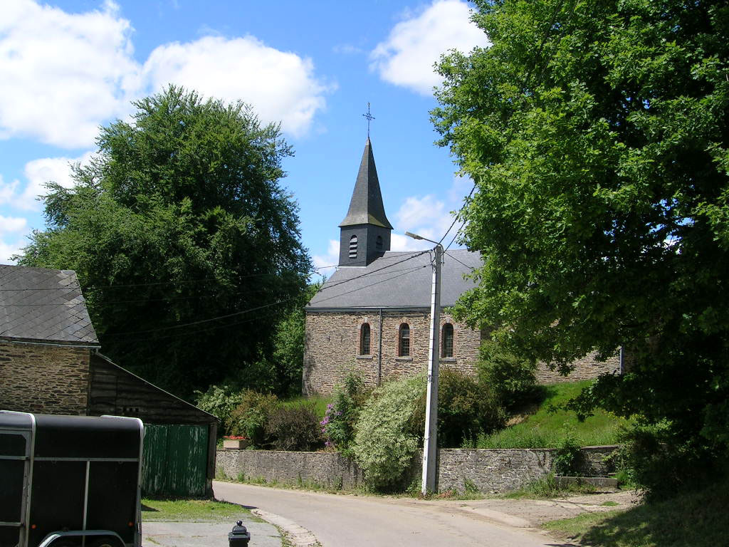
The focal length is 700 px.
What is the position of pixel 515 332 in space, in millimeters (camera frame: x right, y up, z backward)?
(2956, -1153, -13719)

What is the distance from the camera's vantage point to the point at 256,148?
39.1m

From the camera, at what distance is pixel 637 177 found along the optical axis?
9.87m

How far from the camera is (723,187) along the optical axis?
33.3 ft

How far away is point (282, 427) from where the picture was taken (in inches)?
1198

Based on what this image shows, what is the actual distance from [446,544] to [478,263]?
26.7 m

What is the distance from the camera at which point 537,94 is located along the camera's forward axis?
1259 centimetres

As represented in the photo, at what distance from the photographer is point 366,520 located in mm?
16641

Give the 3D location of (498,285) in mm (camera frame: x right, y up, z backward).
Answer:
(2591, -227, -13492)

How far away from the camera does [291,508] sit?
65.0ft

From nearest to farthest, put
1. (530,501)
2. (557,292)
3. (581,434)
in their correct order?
(557,292) → (530,501) → (581,434)

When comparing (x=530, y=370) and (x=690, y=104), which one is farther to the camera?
(x=530, y=370)

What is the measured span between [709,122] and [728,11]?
179 cm

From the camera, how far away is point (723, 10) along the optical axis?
1005 cm

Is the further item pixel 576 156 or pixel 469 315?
pixel 469 315

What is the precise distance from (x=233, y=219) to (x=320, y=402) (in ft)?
36.5

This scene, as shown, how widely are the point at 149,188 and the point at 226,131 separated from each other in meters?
5.13

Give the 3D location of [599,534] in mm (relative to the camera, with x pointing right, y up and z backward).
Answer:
(4525, -5018, -13438)

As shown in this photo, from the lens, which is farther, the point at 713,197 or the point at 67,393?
the point at 67,393

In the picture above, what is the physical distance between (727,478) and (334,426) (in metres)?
18.2

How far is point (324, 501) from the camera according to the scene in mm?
21688

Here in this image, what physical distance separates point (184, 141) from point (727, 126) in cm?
3078

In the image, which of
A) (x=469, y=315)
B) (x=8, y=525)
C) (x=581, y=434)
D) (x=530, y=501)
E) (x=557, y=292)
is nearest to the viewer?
(x=8, y=525)
